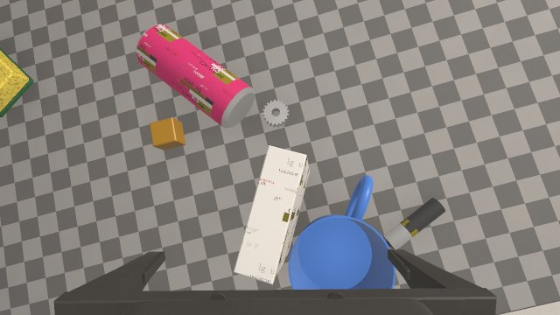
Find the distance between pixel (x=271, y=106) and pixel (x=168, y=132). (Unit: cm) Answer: about 11.8 cm
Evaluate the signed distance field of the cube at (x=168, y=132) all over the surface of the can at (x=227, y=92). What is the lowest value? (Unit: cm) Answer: about 2.5 cm
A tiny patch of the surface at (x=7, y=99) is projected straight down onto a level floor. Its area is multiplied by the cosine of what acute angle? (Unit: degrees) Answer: about 88 deg
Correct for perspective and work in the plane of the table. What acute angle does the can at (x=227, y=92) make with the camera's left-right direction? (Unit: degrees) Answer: about 38 deg
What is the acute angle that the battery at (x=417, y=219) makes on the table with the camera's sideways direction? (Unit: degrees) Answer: about 38 deg
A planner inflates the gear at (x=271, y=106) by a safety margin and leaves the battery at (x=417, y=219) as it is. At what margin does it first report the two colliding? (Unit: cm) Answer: about 16.0 cm
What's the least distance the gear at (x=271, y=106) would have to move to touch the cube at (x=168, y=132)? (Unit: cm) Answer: about 9.7 cm
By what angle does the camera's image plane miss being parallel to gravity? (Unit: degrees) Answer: about 80 deg
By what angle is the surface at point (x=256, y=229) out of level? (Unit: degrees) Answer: about 0 deg
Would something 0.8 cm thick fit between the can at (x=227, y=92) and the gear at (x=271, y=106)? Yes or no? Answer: yes
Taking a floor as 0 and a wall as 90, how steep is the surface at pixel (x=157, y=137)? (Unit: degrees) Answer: about 0 deg
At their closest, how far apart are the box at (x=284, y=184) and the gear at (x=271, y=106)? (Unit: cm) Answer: about 4.5 cm
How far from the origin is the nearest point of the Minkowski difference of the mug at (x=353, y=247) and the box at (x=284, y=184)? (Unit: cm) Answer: about 0.5 cm
